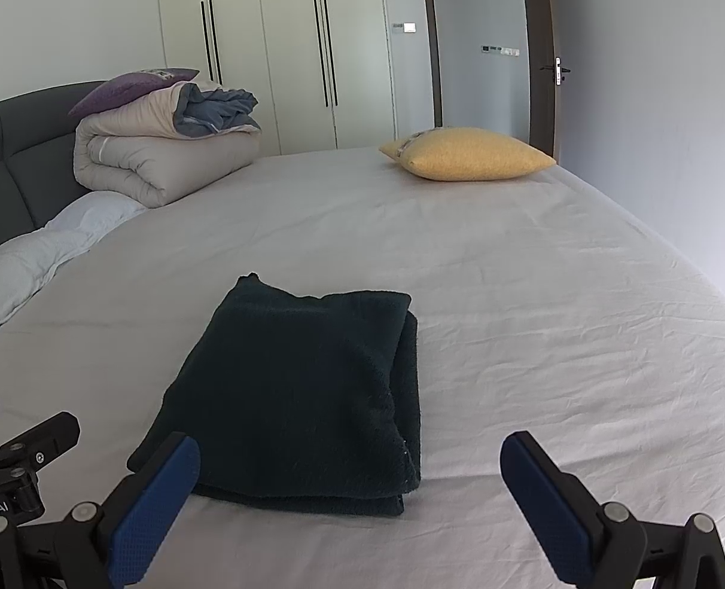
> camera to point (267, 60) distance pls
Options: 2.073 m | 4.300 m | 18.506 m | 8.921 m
2.073 m
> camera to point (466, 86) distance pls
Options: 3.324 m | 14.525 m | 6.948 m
3.324 m
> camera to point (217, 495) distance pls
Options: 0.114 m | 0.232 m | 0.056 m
0.232 m
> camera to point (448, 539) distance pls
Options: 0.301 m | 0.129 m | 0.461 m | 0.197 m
0.197 m
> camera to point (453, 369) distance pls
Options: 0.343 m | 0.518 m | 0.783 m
0.343 m
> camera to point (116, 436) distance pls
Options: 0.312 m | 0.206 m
0.312 m
